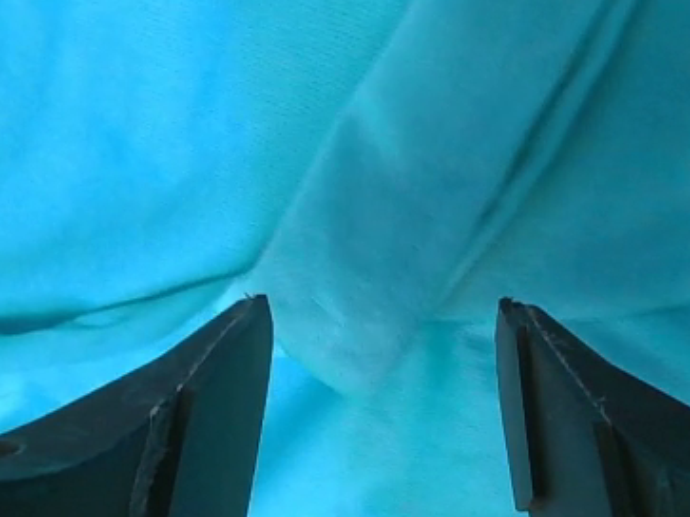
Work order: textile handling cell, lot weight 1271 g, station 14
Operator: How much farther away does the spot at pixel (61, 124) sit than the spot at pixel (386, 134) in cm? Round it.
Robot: Roughly 6 cm
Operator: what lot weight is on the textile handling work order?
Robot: 1271 g
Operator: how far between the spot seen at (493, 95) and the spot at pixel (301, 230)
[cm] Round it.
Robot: Roughly 6 cm
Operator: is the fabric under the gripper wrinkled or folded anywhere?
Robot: Yes, it has several folds and creases.
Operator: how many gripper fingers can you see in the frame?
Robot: Two gripper fingers are visible.
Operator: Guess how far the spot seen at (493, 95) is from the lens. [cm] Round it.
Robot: Roughly 16 cm
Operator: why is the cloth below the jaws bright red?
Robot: It's not red, it's blue-teal.
